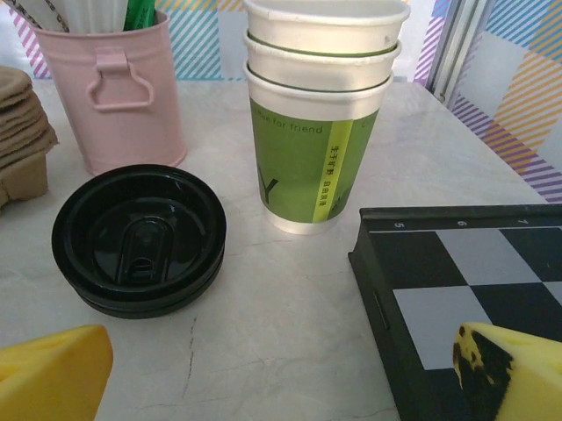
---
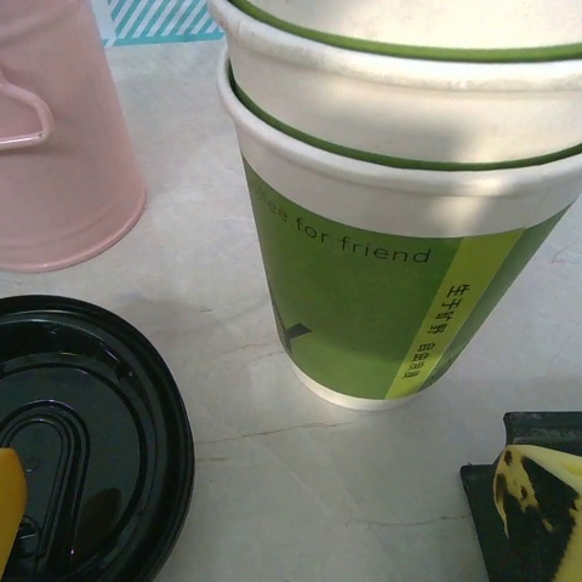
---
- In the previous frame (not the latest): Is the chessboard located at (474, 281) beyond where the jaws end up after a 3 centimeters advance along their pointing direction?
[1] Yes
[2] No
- [1]
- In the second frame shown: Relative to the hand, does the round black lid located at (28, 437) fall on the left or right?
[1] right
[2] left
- [2]
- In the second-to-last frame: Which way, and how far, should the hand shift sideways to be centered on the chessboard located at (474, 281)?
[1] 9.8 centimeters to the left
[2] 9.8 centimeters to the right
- [2]
